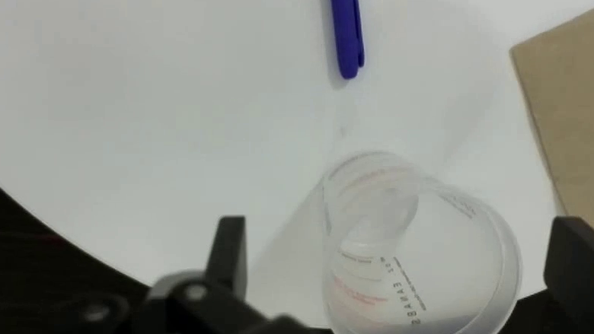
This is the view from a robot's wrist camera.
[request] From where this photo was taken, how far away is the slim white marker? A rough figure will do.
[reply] This image doesn't seem to have a slim white marker in it.
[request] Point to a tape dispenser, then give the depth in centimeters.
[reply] I can't see the tape dispenser here.
